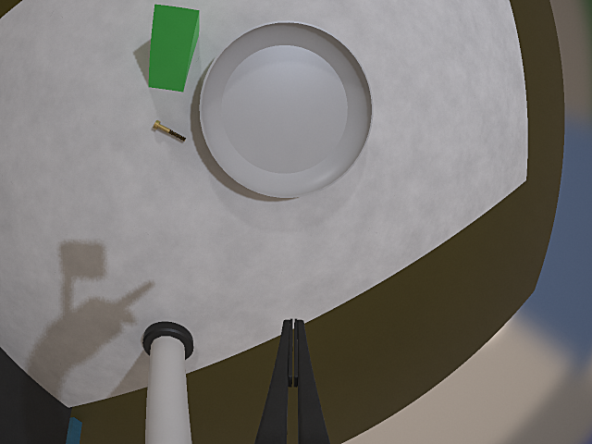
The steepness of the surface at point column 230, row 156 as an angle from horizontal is 35 degrees.
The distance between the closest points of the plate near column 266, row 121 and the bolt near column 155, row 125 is 2.8 cm.
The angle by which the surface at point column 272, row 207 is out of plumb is 90 degrees.
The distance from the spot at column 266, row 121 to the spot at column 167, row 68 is 14.3 cm.
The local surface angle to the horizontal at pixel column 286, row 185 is 40 degrees.
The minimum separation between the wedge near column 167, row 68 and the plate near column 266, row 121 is 2.4 cm.
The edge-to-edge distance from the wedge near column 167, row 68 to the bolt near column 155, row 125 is 3.9 cm.
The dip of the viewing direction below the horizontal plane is 61 degrees.
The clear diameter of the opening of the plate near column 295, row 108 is 22.7 cm.
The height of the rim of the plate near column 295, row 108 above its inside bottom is 2.6 cm.
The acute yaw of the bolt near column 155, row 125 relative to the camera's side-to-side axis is 33 degrees.
